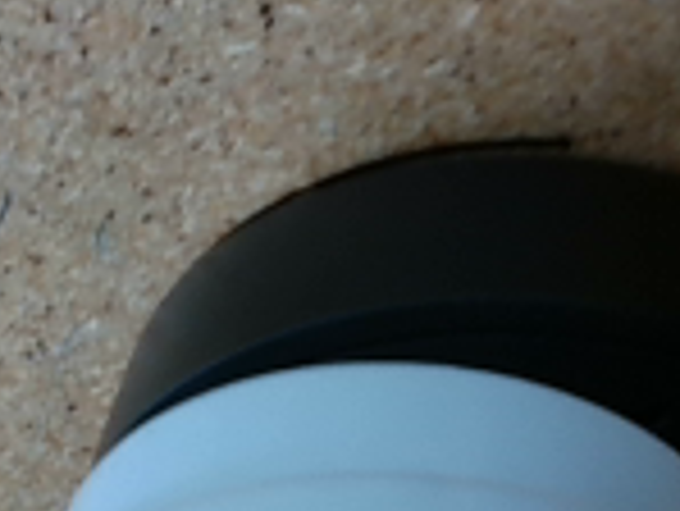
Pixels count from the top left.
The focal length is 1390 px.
depth to the surface at (540, 98)	16.3cm.
Euclidean distance the surface at (540, 98) to the surface at (595, 175)	1.1cm.
the surface at (595, 175) observed depth	16.0cm.
the surface at (449, 20) distance from lens	15.8cm.
